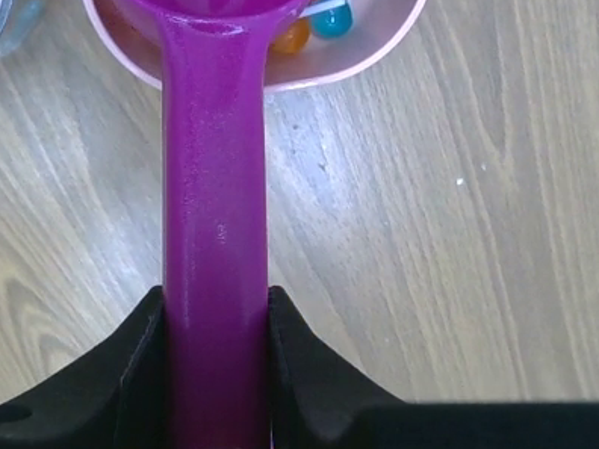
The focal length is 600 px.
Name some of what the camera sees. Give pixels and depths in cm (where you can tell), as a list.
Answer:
- magenta scoop (217, 156): 12.4 cm
- clear glass bowl (12, 11)

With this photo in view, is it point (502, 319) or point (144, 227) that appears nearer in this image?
point (144, 227)

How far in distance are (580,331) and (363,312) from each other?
0.358 feet

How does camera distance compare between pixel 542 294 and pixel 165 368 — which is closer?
pixel 165 368

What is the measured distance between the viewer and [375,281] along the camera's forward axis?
0.874 ft

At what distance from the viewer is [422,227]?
0.258 metres

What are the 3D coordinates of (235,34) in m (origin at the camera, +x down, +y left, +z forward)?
(-0.041, 0.014, 0.128)

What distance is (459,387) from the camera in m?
0.300

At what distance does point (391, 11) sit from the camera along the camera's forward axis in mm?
191

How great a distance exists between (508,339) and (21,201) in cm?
22.8

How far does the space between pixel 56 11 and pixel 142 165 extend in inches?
2.48

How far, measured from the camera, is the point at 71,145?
0.716 ft

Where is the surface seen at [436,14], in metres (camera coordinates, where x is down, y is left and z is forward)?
(-0.077, -0.050, 0.221)

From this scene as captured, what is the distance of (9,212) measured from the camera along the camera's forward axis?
0.737 feet

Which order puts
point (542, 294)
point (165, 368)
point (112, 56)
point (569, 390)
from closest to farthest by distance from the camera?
1. point (165, 368)
2. point (112, 56)
3. point (542, 294)
4. point (569, 390)

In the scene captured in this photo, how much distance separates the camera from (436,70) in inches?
9.06

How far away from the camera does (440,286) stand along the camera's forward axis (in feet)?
0.896

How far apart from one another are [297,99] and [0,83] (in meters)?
0.109
